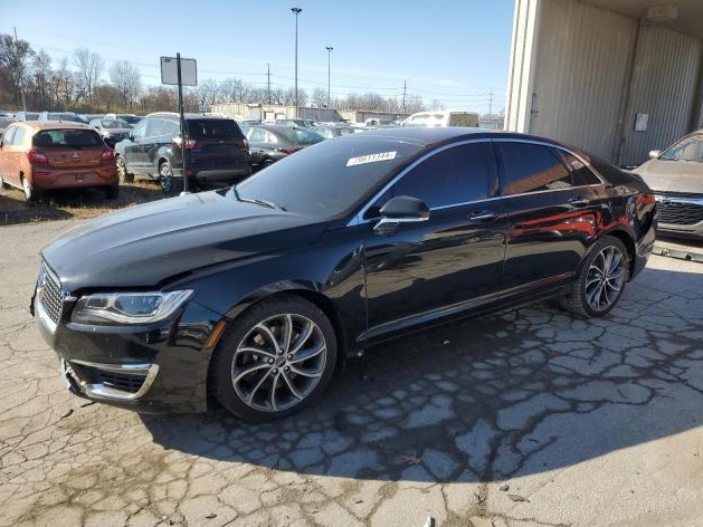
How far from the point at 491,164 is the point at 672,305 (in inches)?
104

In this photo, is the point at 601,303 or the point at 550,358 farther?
the point at 601,303

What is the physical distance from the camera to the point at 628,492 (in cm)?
251

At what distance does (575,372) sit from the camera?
12.3 ft

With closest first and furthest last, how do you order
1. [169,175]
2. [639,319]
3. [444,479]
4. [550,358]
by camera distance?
[444,479] → [550,358] → [639,319] → [169,175]

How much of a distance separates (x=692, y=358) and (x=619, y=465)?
5.69 ft

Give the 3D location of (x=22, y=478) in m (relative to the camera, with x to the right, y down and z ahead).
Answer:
(-1.61, 1.05, 2.62)

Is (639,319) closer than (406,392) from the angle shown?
No

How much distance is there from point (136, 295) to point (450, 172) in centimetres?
221

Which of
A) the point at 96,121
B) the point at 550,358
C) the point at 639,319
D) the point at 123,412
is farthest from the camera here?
the point at 96,121

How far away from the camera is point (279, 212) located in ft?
11.2

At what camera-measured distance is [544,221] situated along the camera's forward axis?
13.7ft

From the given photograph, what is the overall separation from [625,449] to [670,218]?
5671mm

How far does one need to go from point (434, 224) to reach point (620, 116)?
12569 millimetres

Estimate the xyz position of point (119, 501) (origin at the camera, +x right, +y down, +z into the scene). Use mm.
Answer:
(-1070, 1099, 2463)

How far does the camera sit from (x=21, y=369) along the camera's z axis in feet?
12.3

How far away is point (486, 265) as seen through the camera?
3.85 meters

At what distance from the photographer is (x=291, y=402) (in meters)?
3.11

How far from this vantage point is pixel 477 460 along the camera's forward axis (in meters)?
2.76

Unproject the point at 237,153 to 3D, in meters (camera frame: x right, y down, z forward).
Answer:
(-2.56, -2.47, 12.04)

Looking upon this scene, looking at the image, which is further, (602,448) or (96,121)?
(96,121)

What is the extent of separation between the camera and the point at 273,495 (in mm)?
2507

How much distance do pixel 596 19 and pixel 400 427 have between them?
12.1 metres
